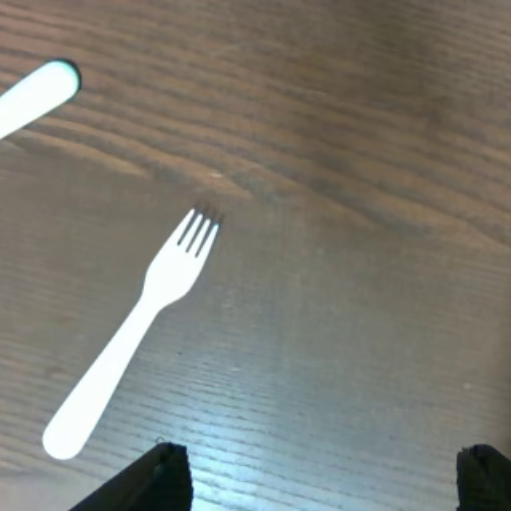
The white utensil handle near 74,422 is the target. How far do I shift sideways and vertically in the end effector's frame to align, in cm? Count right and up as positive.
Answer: -13.9, -12.7
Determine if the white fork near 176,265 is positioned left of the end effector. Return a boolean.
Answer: True
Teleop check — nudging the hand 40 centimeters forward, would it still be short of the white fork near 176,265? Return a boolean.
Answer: False
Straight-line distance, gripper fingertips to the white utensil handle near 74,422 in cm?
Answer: 24.8
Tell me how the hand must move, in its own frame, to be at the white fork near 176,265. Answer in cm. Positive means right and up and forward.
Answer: -8.0, -4.8, 20.3
